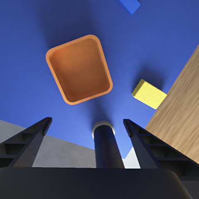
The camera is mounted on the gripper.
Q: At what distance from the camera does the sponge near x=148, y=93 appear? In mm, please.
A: 509 millimetres.
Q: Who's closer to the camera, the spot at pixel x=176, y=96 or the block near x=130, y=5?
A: The block near x=130, y=5.
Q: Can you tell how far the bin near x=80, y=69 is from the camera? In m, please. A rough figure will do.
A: 0.49 metres.
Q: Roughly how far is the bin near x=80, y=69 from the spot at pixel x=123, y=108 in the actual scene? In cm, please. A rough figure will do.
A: 21 centimetres.
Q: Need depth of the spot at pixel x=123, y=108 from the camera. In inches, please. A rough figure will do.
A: 22 inches.
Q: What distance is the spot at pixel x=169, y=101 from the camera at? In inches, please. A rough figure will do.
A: 32 inches.
